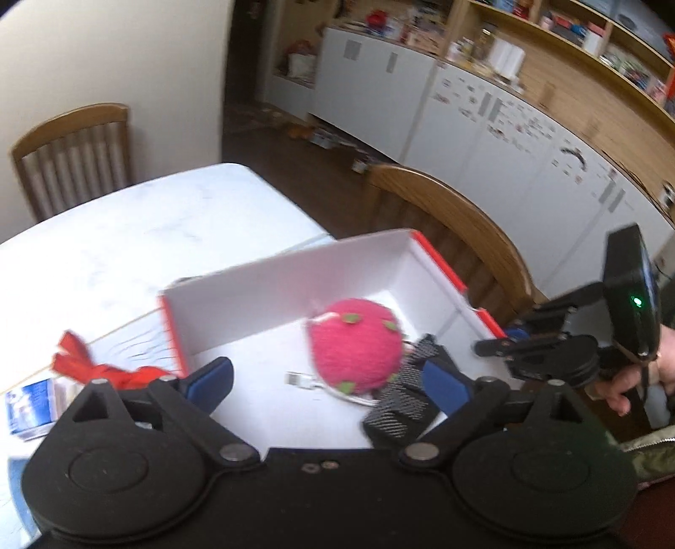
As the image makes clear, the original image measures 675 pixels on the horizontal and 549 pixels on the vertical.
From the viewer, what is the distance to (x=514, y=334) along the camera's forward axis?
26.4cm

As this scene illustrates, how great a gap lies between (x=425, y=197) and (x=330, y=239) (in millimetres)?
289

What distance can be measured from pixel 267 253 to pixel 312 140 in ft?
7.108

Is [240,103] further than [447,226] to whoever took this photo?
Yes

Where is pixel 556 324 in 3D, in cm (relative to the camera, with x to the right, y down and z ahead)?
(20.4, 3.4, 23.7)

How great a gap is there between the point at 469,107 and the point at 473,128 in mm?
126

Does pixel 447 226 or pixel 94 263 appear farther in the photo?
pixel 447 226

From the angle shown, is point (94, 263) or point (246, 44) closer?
point (94, 263)

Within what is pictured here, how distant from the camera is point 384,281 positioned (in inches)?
15.87

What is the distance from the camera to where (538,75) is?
124.6 cm

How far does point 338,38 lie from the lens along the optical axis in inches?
69.61

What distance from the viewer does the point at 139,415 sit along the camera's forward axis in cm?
7.9

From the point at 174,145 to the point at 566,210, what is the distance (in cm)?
187.6

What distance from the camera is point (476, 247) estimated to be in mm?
589

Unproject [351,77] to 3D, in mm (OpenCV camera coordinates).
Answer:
(122, -1492, 1873)

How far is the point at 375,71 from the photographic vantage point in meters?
1.729

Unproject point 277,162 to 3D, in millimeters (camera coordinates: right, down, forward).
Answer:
(-393, -869, 2040)

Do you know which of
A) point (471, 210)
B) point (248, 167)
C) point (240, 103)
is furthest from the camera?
point (240, 103)

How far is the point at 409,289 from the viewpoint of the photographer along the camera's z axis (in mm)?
382

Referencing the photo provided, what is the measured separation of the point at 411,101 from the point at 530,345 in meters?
1.914

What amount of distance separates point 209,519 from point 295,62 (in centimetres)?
298.5

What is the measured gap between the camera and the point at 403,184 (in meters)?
0.651

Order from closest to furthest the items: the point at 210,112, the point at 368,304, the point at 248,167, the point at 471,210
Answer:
the point at 368,304, the point at 471,210, the point at 210,112, the point at 248,167
